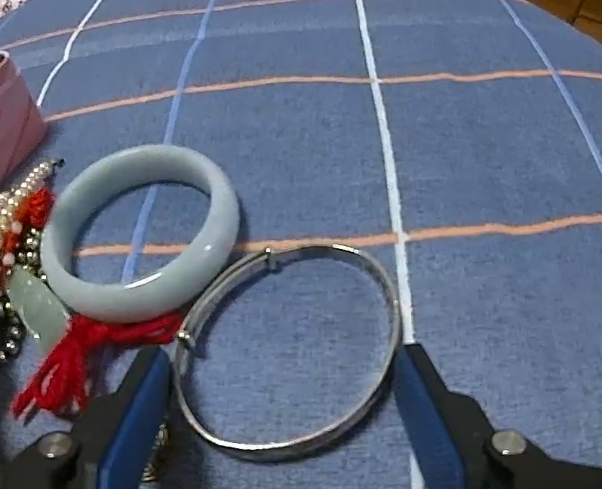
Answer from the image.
Query: Does pixel (387, 354) or pixel (567, 73) sit farther from the camera?
Result: In this photo, of pixel (387, 354) and pixel (567, 73), the more distant one is pixel (567, 73).
Query: How far back from the lens is pixel (471, 335)? A rough figure will do.
Result: From where the picture was taken, pixel (471, 335) is about 129mm away.
Query: Relative to the camera, is pixel (43, 141) farther off than pixel (4, 98)?
Result: yep
Query: Along the viewing direction, how far away is pixel (471, 182)? A rough figure will do.
Result: The depth of pixel (471, 182) is 163mm.
Query: what depth is pixel (505, 173) at
A rough figure will do.
Result: The range from the camera to pixel (505, 173) is 164mm.
Query: Distance, pixel (471, 182) to pixel (505, 173)? A rough figure will do.
Result: distance from pixel (471, 182) to pixel (505, 173) is roughly 16mm
